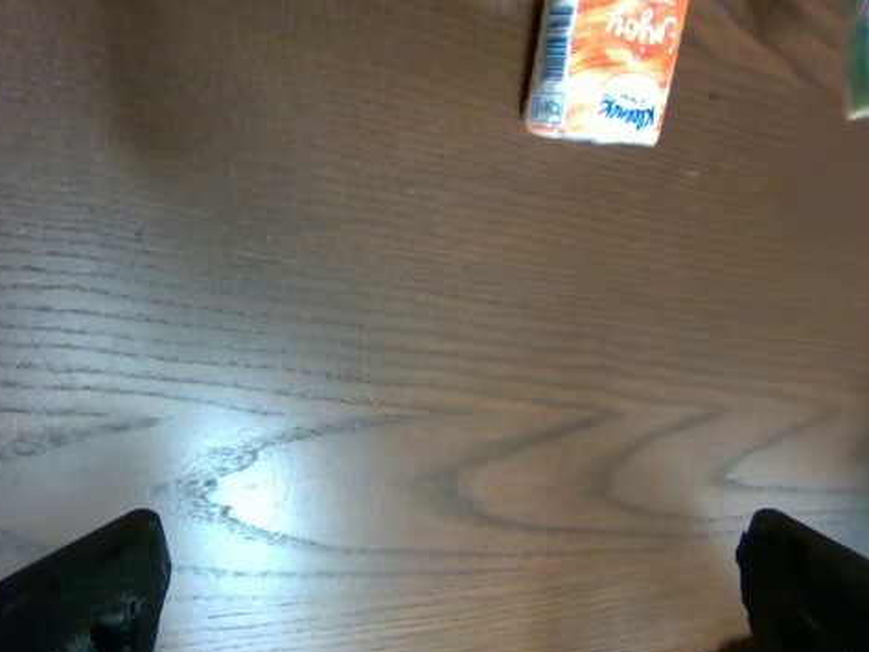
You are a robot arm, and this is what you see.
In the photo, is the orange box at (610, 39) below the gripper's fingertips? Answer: No.
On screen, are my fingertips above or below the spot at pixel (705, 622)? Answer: In the photo, the fingertips are above the spot at pixel (705, 622).
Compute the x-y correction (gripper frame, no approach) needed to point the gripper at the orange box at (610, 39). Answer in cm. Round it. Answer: It's 6 cm to the right and 7 cm up.
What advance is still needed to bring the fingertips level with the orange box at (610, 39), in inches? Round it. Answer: Approximately 7 in.
